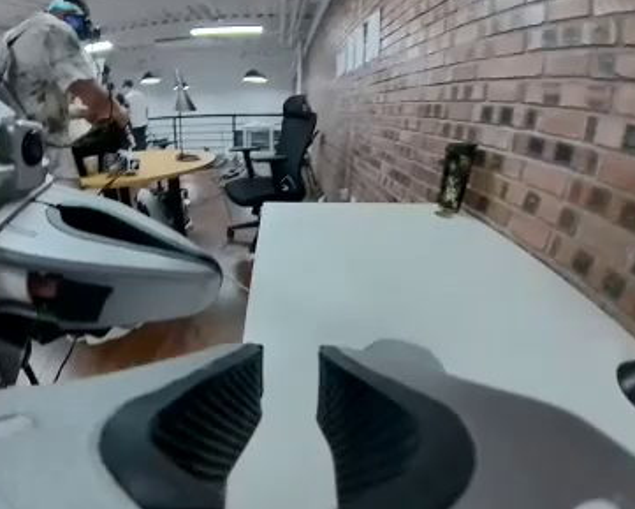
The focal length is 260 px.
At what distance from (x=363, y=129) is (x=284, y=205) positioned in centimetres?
122.8

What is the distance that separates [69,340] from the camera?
1.01m

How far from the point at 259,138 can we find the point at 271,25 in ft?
6.91

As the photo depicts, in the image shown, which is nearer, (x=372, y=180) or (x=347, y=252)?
(x=347, y=252)

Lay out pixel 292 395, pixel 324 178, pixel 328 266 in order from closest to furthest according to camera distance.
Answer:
1. pixel 292 395
2. pixel 328 266
3. pixel 324 178

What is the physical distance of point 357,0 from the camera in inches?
57.38

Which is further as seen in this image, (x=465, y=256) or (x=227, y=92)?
(x=227, y=92)

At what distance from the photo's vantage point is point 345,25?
1794mm

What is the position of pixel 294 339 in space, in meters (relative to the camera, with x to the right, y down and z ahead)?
(-0.028, 0.107, 0.332)

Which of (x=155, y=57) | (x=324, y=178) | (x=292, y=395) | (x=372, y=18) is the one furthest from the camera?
(x=155, y=57)

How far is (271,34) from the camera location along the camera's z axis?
3.70 meters

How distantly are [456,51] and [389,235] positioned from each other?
2.235ft

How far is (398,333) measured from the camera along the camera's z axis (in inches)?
13.76

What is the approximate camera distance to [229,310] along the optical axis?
143.3cm

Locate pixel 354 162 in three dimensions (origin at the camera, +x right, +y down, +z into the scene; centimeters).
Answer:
(28.6, -67.8, 191.1)

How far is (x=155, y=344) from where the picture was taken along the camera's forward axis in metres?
1.15

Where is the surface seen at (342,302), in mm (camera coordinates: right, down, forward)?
(37, 71, 401)

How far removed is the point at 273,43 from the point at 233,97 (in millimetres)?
1263

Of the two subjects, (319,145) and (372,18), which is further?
(319,145)

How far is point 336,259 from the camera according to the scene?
501 millimetres

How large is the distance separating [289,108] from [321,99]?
1.58 metres

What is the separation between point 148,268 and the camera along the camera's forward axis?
101 mm

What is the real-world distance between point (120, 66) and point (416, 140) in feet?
19.70
